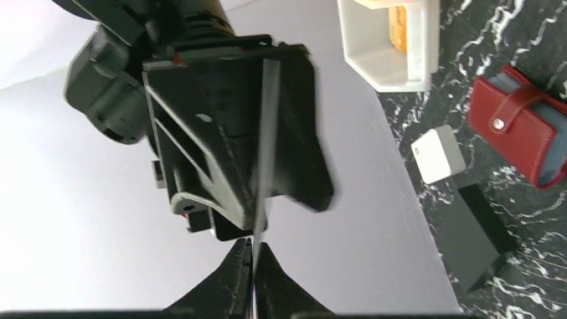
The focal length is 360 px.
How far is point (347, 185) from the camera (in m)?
0.731
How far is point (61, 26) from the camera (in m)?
0.705
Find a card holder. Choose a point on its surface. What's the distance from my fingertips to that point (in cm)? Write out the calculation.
Where the fingertips would meet: at (252, 245), depth ~ 14.9 cm
Card holder: at (534, 130), depth ~ 30.5 cm
Forward = object depth - fingertip depth = 30.5 - 14.9 = 15.6 cm
Right of the fingertips ~ 23.8 cm
Down from the fingertips ~ -7.9 cm
Total distance = sqrt(forward**2 + right**2 + down**2) = sqrt(15.6**2 + 23.8**2 + (-7.9)**2) = 29.5 cm
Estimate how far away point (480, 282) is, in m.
0.520
